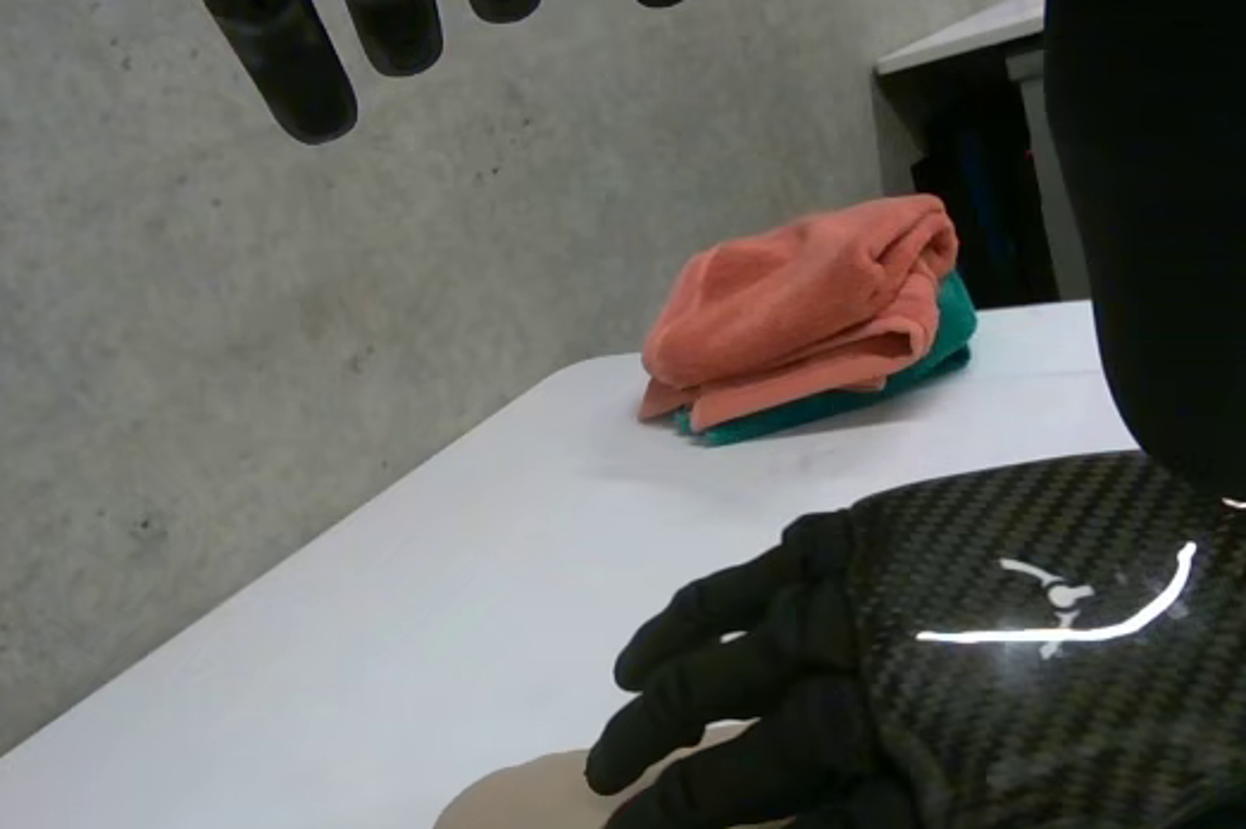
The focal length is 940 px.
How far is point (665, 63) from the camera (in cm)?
116.7
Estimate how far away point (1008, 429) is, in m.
0.53
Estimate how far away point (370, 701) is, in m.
0.47
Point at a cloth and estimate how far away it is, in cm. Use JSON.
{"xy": [811, 306], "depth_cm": 59.1}
